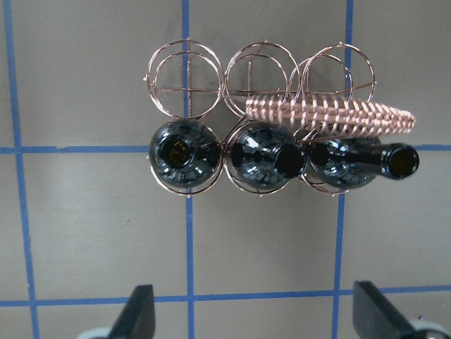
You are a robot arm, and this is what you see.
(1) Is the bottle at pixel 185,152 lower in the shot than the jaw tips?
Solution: no
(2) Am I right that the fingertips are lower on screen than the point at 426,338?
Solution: no
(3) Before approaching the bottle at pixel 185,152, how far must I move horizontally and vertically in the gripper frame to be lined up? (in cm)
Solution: 4.2 left and 6.4 up
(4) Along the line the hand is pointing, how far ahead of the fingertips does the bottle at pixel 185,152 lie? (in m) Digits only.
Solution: 0.080
